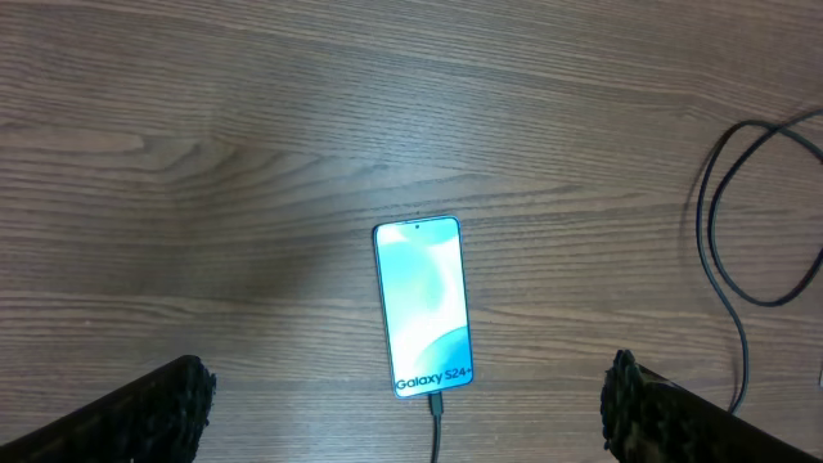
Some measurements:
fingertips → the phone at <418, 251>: 26.7 cm
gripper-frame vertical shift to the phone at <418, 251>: down 10.2 cm
